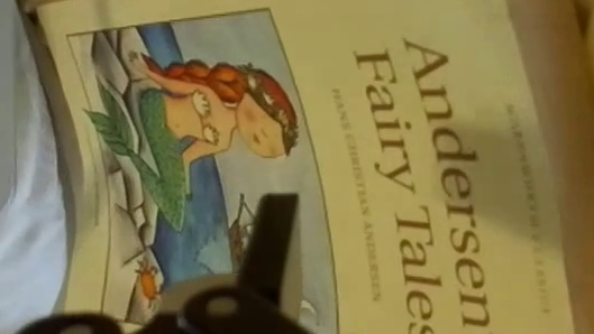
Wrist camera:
(1) So how far away from us is the book at (433, 192) in this picture? In centimetres, please. Return JSON.
Solution: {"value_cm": 19.5}
(2) What distance separates the surface at (222, 174) from the camera? In centimetres, please. Return JSON.
Solution: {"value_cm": 25.8}
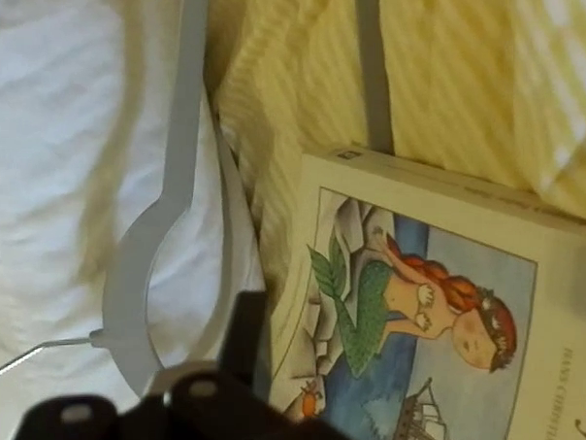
(3) So how far away from us is the surface at (129, 165) in this picture? In centimetres, please. Return JSON.
Solution: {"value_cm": 33.2}
(4) What distance separates the surface at (40, 341) from the camera? In centimetres, please. Return JSON.
Solution: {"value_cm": 34.6}
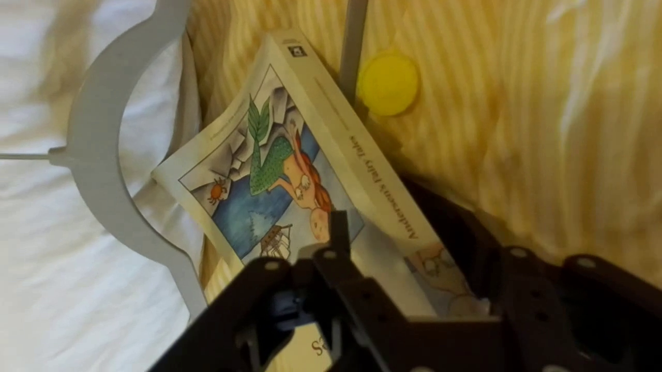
(5) So how far away from us is the yellow disc at (389, 83) in this picture? In centimetres, please. Return JSON.
Solution: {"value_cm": 19.1}
(6) What distance separates the surface at (318, 131) from the camera? In centimetres, please. Return JSON.
Solution: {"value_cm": 17.8}
